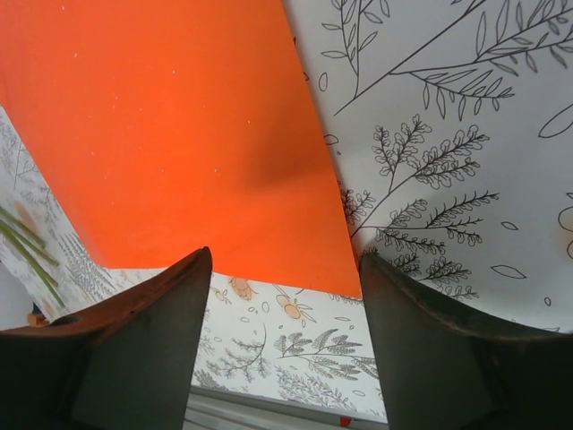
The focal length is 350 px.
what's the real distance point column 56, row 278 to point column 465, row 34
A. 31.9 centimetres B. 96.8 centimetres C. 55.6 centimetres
C. 55.6 centimetres
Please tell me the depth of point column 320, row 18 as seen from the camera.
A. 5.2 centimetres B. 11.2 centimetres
B. 11.2 centimetres
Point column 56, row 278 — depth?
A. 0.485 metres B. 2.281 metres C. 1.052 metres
A. 0.485 metres
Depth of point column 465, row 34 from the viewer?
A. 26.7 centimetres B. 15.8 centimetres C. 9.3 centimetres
C. 9.3 centimetres
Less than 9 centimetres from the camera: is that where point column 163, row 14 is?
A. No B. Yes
A. No
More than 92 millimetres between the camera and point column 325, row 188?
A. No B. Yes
B. Yes
